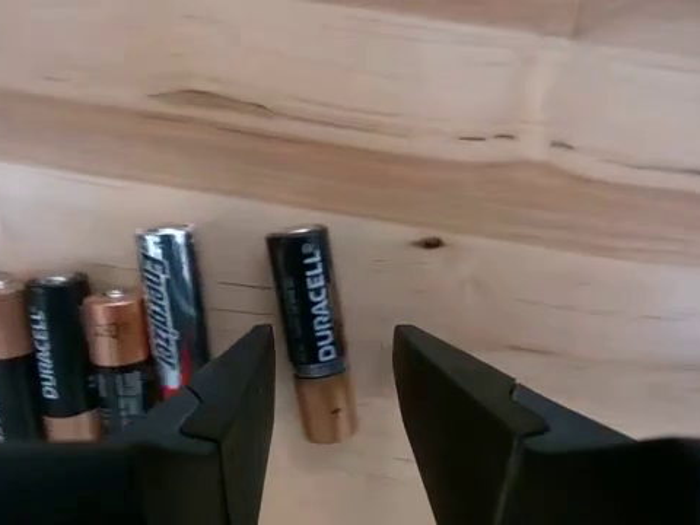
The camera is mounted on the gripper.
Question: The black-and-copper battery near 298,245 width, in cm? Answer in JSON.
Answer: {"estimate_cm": 1.3}

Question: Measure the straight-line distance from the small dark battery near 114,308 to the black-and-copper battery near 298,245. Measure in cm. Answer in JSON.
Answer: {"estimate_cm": 4.4}

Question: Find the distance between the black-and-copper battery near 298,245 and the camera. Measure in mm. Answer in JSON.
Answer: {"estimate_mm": 107}

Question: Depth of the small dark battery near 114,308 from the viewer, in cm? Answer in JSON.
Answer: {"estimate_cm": 10.8}

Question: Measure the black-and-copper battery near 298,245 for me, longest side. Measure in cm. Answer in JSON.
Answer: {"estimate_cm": 5.4}

